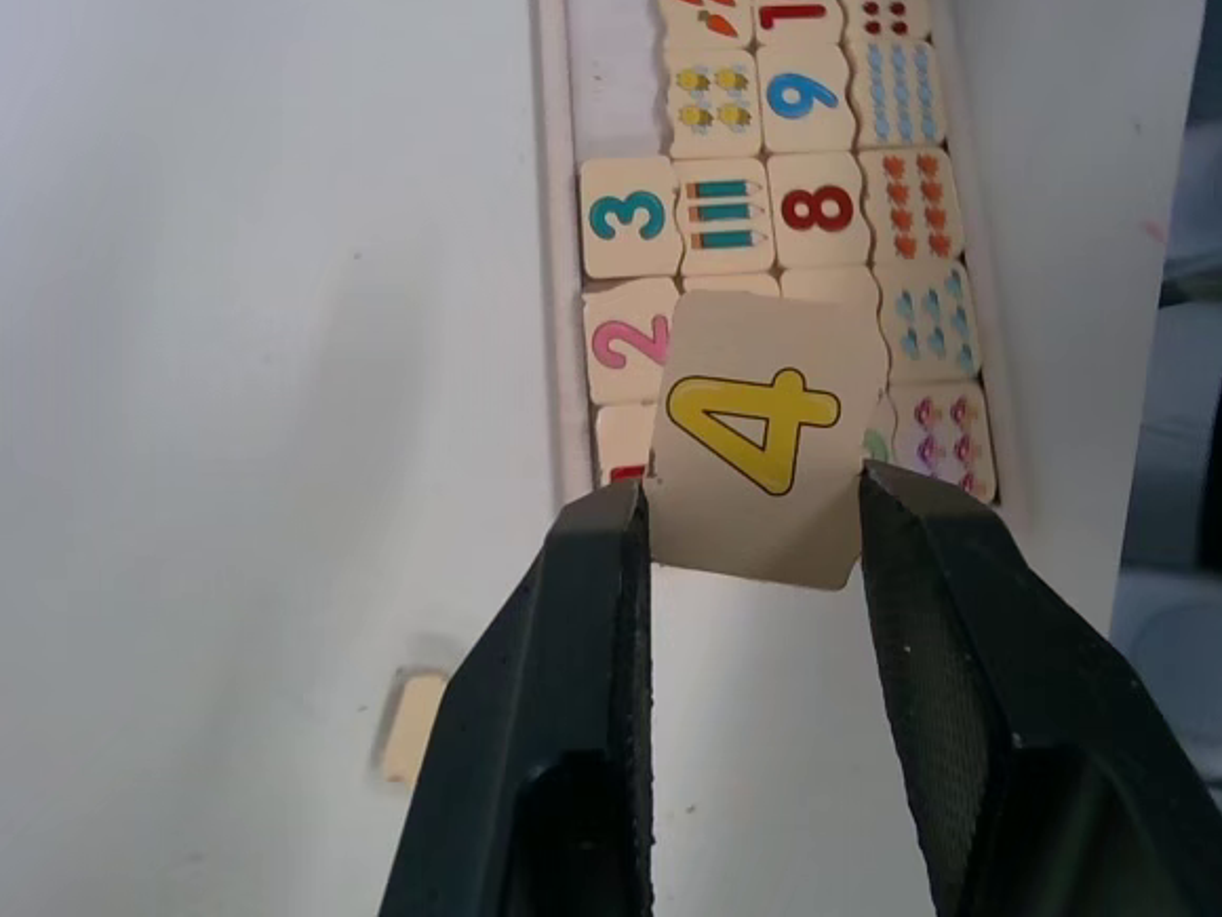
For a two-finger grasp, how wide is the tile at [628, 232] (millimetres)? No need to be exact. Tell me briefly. Width-wise, the tile at [628, 232] comes in at 26 mm.
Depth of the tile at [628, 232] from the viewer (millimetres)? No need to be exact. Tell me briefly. The camera is separated from the tile at [628, 232] by 234 mm.
